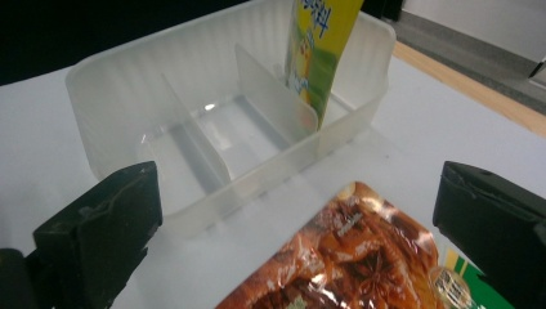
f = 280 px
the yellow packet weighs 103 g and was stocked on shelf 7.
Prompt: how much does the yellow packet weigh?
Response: 103 g

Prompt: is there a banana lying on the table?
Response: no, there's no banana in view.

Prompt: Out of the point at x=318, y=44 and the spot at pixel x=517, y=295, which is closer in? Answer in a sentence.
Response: Between the spot at pixel x=517, y=295 and the point at x=318, y=44, the nearer to the camera turns out to be the spot at pixel x=517, y=295.

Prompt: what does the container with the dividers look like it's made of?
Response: translucent plastic

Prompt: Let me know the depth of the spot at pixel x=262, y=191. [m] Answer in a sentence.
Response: In this image, the depth of the spot at pixel x=262, y=191 is roughly 0.231 m.

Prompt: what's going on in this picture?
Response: a gripper is over a white table with a divided container holding a yellow packet, and a shiny reddish-brown food packet lies in front of it.

